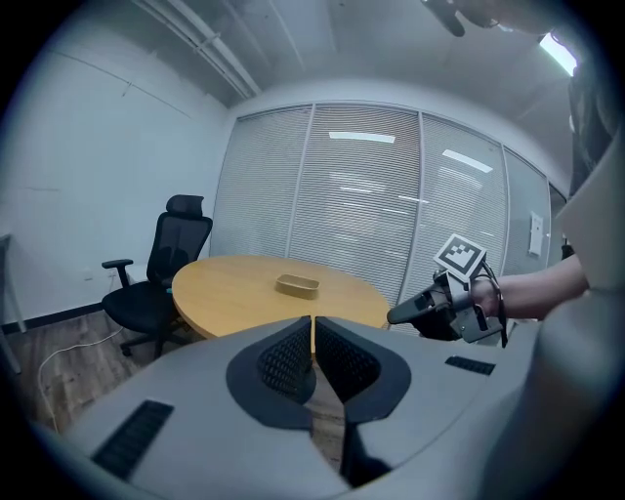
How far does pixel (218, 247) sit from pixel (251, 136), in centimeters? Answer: 150.8 centimeters
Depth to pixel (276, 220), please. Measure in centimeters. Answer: 147.9 centimeters
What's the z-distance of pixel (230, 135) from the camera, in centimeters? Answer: 162.7 centimeters
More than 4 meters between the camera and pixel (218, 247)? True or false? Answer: False
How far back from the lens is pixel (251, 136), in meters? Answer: 1.542 meters
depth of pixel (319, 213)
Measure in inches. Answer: 53.9 inches
